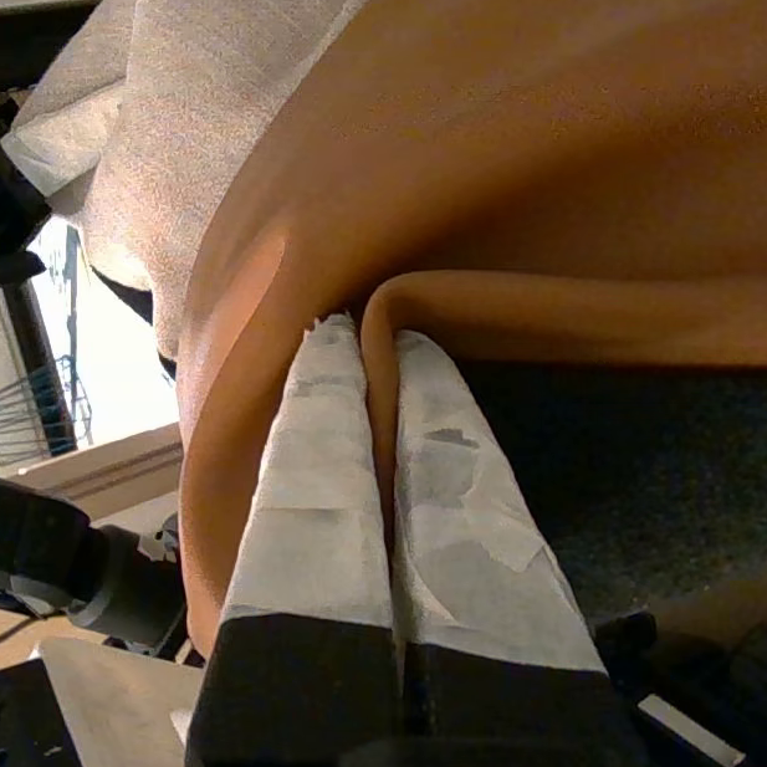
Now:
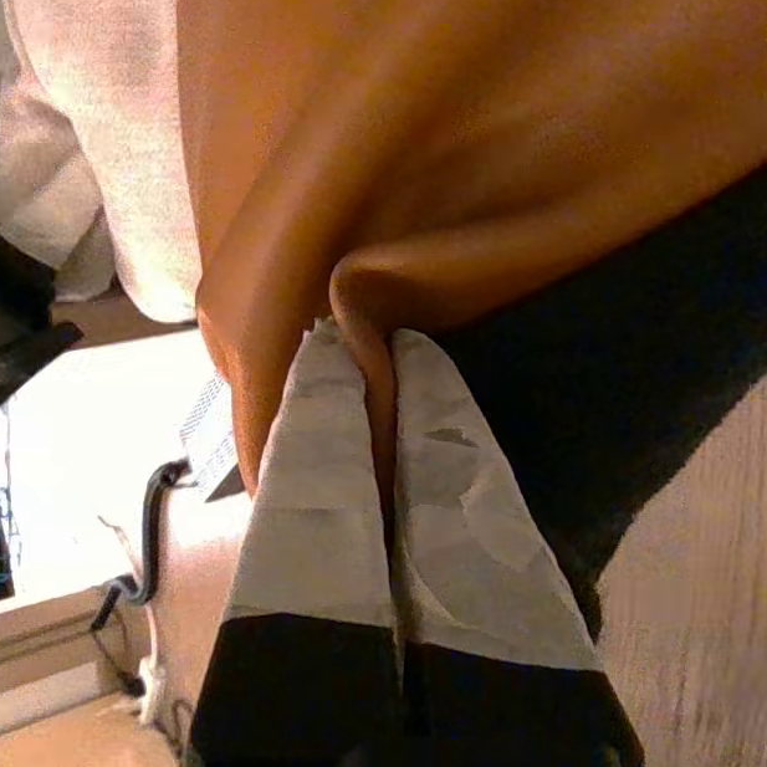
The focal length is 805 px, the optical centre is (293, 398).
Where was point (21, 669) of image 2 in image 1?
[156, 484]
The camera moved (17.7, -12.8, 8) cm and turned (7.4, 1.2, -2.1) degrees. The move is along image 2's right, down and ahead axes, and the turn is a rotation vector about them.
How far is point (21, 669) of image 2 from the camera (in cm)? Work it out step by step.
Match in image 1: (156, 484)
Lens distortion: small
With the camera's turn undone = (156, 484) rotated by (-7.4, -1.2, 2.1) degrees = (130, 586)
Shift in x = 130 - 21 = 109 px
Pixels from centre = 130 - 293 = -163 px
Depth = (focal length * move right - pixels from centre * move ahead) / shift = (805 * 17.7 - (-163) * 8) / 109 = (14248.5 - (-1304)) / 109 = 15552.5 / 109 = 142.7 cm
